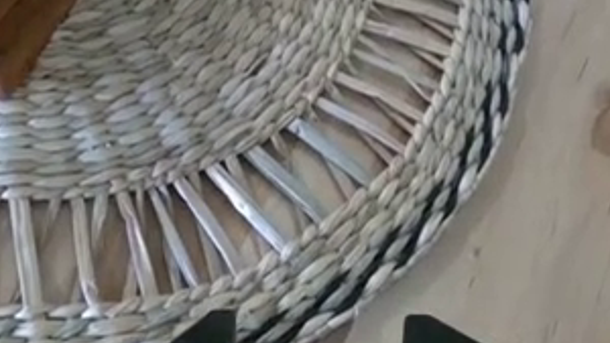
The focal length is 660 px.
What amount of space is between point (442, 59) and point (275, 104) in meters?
0.07

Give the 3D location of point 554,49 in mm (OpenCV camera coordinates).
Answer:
(103, -50, 284)

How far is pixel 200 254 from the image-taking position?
208mm

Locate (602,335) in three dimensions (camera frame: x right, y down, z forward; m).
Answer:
(0.106, 0.059, 0.234)

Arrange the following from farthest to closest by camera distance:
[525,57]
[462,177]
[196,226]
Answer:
1. [525,57]
2. [462,177]
3. [196,226]

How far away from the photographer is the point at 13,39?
204 mm

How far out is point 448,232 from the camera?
0.24m

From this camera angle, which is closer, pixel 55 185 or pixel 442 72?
pixel 55 185

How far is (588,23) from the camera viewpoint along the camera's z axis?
29.5 centimetres

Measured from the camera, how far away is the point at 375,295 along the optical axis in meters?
0.22

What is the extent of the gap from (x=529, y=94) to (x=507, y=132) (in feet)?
0.07

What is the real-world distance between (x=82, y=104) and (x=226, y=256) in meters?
0.07

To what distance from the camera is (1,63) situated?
0.666 feet

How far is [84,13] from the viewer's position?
9.25 inches

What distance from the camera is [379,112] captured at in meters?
0.25

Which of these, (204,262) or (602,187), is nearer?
(204,262)

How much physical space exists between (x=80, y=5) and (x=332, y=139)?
0.10 meters

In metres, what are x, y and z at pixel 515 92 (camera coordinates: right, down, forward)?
(0.082, -0.031, 0.267)

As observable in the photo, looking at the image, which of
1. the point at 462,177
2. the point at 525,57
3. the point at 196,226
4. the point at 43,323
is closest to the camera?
the point at 43,323

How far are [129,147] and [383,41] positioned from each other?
10.8cm

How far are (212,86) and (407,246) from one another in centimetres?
8.8

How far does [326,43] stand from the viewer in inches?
9.99

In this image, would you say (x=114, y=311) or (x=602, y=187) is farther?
(x=602, y=187)
